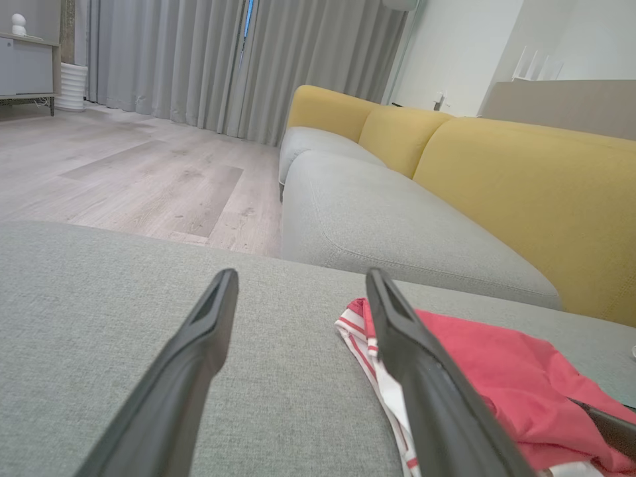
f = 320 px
[request] Find which of the sofa cushion at <379, 226> and the surface at <150, 227> lies farther from the camera. Format: JSON
[reply] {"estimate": "surface at <150, 227>"}
[request] Find which of the surface at <328, 116> and the surface at <90, 154> lies farther from the camera. Format: JSON
[reply] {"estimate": "surface at <328, 116>"}
[request] Find which of the surface at <495, 154> and the surface at <155, 326> lies farther from the camera. Format: JSON
[reply] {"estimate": "surface at <495, 154>"}
[request] Find which of the surface at <507, 100> and the surface at <613, 112> lies farther from the camera. Format: JSON
[reply] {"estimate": "surface at <507, 100>"}
[request] Calculate the distance from the sofa cushion at <379, 226> to the surface at <613, 112>. Answer in centimetres. Format: JSON
[reply] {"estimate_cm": 99.8}
